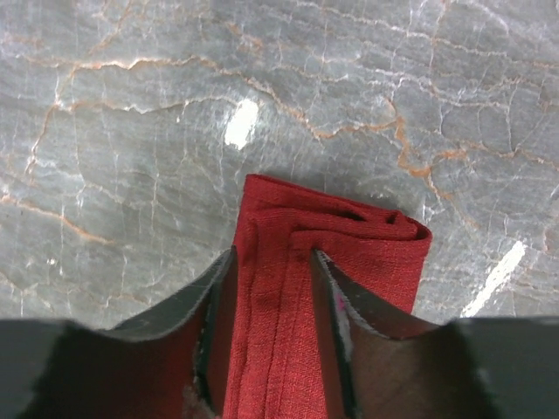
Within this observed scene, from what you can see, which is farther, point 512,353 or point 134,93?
point 134,93

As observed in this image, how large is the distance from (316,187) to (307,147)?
0.020 meters

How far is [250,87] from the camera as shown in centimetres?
16.2

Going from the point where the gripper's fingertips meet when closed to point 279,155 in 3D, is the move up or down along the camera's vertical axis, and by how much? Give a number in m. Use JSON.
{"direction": "up", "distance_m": 0.047}

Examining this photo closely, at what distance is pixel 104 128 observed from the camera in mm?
177

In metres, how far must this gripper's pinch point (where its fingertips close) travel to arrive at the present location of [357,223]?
0.041

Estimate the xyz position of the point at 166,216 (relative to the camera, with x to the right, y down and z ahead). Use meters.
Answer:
(-0.060, 0.003, 0.184)

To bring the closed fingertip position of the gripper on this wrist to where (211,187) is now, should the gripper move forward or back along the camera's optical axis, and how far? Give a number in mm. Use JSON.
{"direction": "forward", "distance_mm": 27}

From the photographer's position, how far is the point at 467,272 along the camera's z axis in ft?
0.552

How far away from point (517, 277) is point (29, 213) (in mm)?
265

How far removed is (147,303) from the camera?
199 mm

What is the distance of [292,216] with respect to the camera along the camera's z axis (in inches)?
6.21

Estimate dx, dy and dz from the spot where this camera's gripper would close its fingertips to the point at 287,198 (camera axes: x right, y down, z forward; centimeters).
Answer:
(0.7, -2.6, 1.1)

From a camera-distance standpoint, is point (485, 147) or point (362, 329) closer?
point (362, 329)

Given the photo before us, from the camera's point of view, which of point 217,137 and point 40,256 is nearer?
point 217,137

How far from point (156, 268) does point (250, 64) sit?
0.120 meters

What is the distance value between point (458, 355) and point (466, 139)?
145 millimetres

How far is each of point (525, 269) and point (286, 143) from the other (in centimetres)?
13.1

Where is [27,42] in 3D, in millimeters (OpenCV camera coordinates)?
(-127, -85, 172)

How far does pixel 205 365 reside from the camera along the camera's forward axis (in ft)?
0.259

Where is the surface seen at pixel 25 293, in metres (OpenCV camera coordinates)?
(-0.156, 0.052, 0.210)

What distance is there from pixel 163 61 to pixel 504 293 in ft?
0.666

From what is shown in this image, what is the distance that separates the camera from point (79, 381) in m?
0.036

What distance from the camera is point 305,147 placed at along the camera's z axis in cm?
16.5

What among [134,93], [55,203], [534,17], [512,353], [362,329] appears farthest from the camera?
[55,203]

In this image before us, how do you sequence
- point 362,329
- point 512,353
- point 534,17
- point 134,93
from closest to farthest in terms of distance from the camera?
point 512,353 → point 362,329 → point 534,17 → point 134,93

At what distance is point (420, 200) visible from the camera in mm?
163
